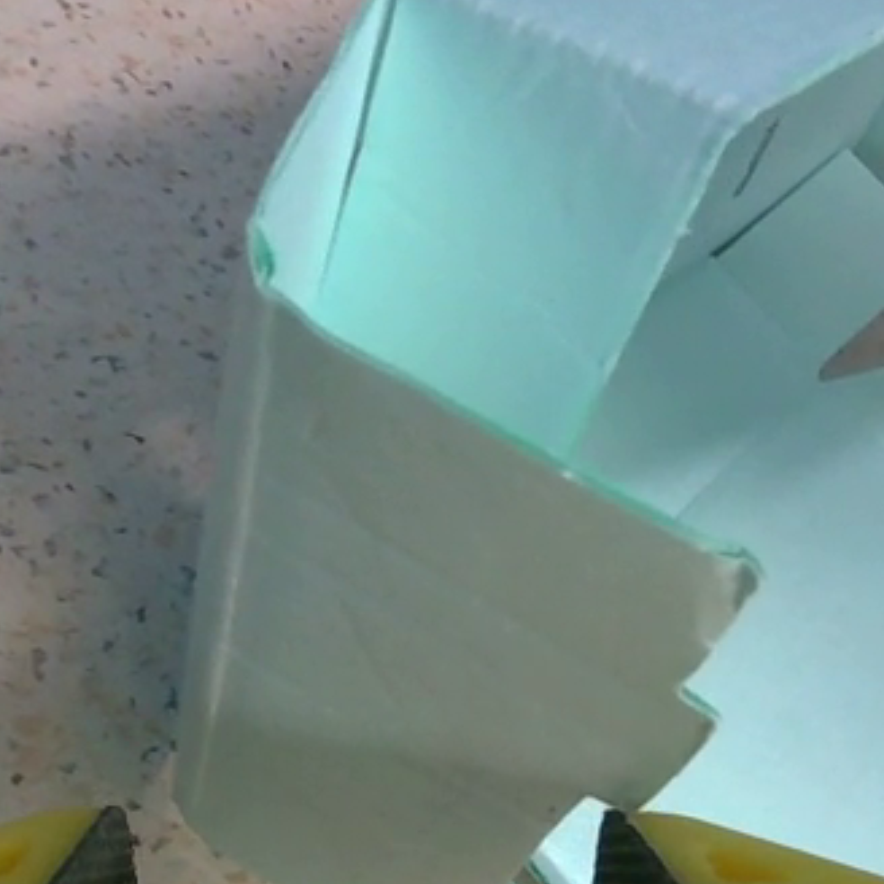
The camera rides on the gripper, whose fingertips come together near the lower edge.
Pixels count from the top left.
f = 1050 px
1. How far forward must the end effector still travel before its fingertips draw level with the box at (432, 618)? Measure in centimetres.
0.6 cm
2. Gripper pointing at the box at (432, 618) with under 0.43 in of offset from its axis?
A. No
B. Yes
A
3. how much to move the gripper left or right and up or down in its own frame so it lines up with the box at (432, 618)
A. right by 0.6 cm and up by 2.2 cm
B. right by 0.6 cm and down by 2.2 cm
A
